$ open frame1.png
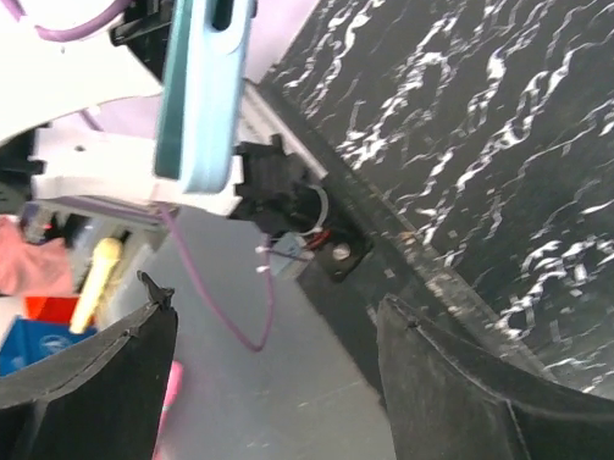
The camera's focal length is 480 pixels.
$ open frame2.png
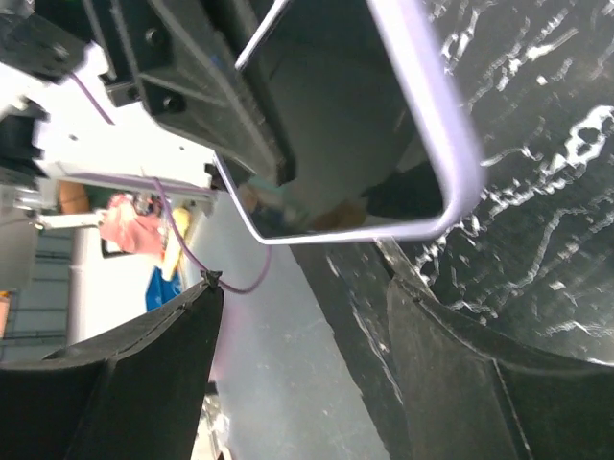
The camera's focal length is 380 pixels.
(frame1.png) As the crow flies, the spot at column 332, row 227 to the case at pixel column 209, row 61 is 49.5cm.
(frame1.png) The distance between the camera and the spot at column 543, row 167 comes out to 44.5cm.
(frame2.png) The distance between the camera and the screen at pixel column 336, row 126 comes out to 10.7cm.
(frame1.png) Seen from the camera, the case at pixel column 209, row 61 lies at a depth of 10.0cm.
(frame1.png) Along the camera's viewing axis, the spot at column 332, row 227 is 59.1cm out.
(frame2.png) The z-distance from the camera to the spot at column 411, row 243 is 39.1cm.
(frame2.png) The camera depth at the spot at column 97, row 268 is 257.5cm.
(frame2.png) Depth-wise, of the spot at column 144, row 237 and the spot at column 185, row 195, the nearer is the spot at column 185, row 195.
